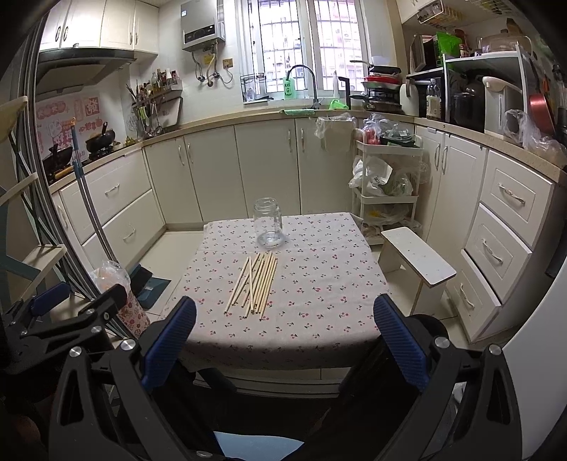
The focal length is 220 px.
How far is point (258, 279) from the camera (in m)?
0.52
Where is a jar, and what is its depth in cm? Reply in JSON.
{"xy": [266, 209], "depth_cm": 61.5}
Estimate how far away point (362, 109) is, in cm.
123.8
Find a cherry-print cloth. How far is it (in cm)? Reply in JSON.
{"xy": [318, 322], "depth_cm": 40.2}
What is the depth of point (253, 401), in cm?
60.5
